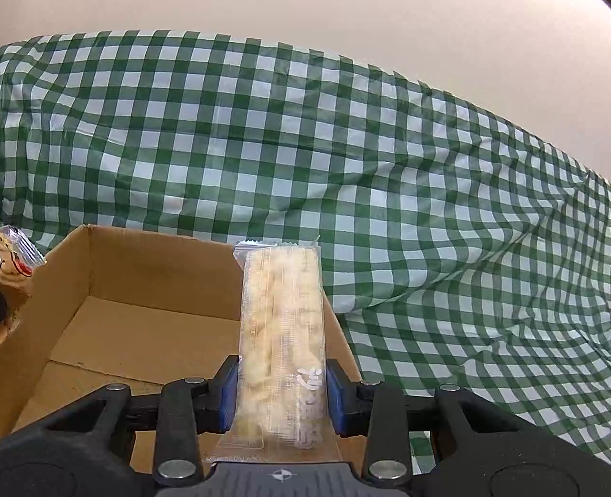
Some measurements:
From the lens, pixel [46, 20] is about 57 centimetres away.
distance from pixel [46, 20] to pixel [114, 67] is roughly 36 centimetres
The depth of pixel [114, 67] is 54 centimetres.
